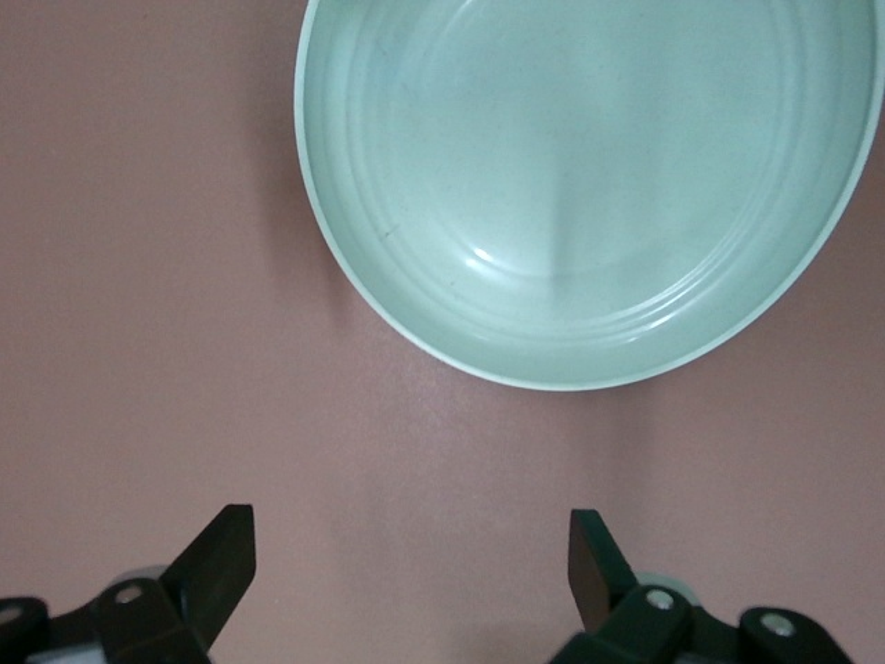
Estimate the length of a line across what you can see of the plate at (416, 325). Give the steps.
Actual size ≈ 19.5 cm
Edge pixels: (309, 195), (851, 195)
Size in the image = 851 - 309 = 542 px
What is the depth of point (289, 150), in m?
0.217
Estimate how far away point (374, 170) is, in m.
0.212
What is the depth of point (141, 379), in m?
0.255
